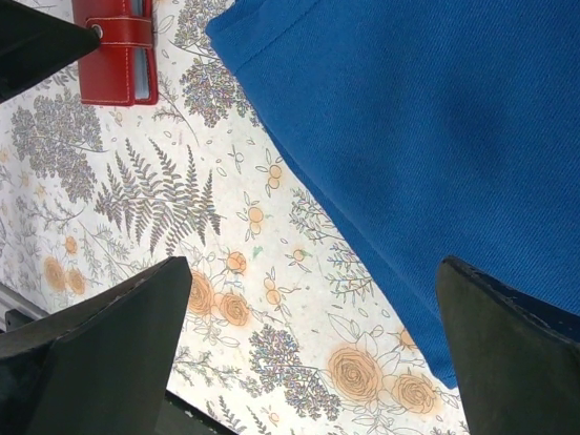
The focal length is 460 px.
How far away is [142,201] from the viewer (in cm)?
39.1

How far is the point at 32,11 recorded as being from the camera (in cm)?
28.9

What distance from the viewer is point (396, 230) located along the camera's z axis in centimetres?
23.5

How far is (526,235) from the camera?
7.81 inches

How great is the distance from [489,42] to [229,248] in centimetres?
22.7

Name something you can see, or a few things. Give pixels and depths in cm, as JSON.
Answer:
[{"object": "blue cloth", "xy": [516, 109], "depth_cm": 18.7}]

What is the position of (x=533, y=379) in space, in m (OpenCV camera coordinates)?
(0.045, 0.030, 0.082)

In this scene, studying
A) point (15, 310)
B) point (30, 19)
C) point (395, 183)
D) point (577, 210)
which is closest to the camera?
point (577, 210)

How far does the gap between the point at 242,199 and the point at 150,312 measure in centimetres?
21.3

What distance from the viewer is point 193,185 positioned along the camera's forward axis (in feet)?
1.16

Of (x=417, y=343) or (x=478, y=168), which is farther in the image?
(x=417, y=343)

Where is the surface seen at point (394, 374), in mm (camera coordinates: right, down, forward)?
(67, 100, 288)

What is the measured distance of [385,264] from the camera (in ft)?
0.85

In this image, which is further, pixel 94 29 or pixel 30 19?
pixel 94 29

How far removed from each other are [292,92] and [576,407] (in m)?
0.21

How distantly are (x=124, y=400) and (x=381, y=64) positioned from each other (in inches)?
7.08

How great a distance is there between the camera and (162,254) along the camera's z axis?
392mm

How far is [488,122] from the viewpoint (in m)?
0.20
